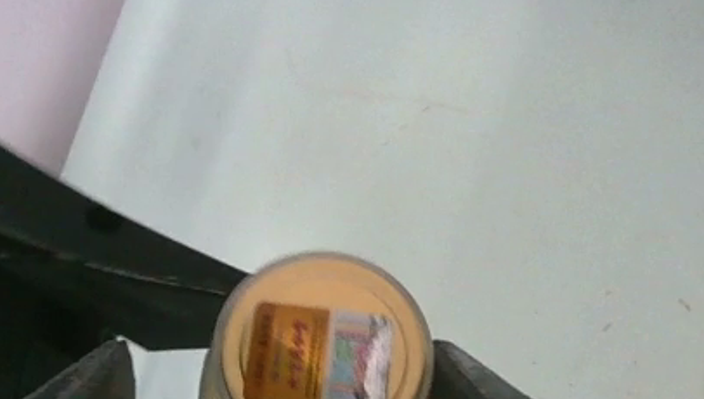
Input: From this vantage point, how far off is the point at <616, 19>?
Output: The point at <616, 19> sits about 0.432 m away.
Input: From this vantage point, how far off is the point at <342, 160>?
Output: The point at <342, 160> sits about 0.512 m away.
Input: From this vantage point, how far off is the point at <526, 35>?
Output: The point at <526, 35> sits about 0.461 m away.
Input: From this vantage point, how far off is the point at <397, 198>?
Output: The point at <397, 198> sits about 0.479 m away.
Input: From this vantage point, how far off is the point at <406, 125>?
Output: The point at <406, 125> sits about 0.490 m away.
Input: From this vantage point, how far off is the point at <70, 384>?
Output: The point at <70, 384> sits about 0.111 m away.
